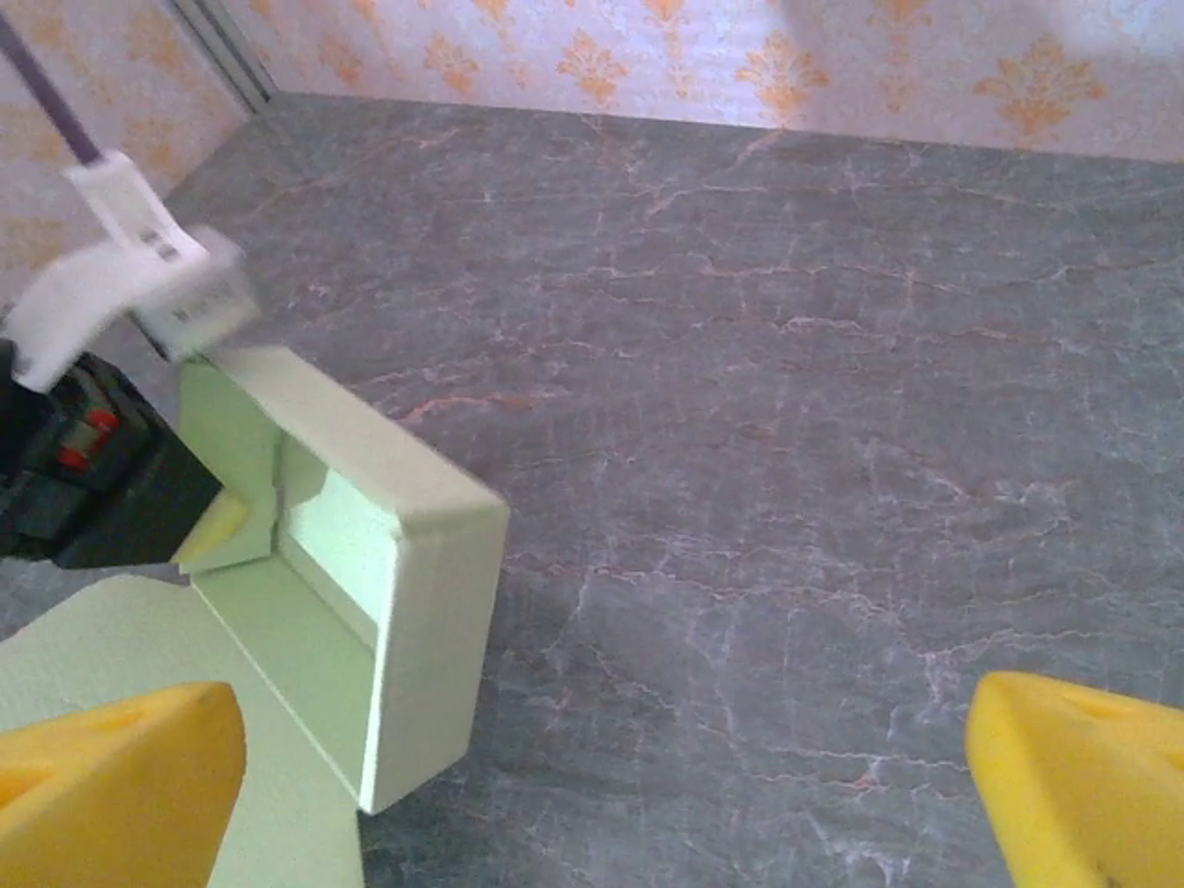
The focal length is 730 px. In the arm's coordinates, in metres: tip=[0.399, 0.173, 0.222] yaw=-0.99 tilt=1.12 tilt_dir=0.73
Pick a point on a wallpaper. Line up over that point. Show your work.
Wallpaper: at (1046, 74)
Where the gripper would land: (766, 874)
Offset right in the picture ≈ 0.193 m
Offset up in the picture ≈ 0.342 m
Picture right, in the arm's axes = (cos(yaw), sin(yaw)) = (cos(-0.99), sin(-0.99)) = (0.549, -0.836)
Picture up, in the arm's axes = (-sin(yaw), cos(yaw)) = (0.836, 0.549)
Move = offset right × picture right + offset up × picture up = 0.193 × (0.549, -0.836) + 0.342 × (0.836, 0.549) = (0.392, 0.026) m
Goal = tip + move = (0.399, 0.173) + (0.392, 0.026) = (0.791, 0.199) m
Distance to move = √(0.392² + 0.026²) = 0.393 m
Already lined up (within 0.02 m)? 0.393 ≥ 0.02, so no
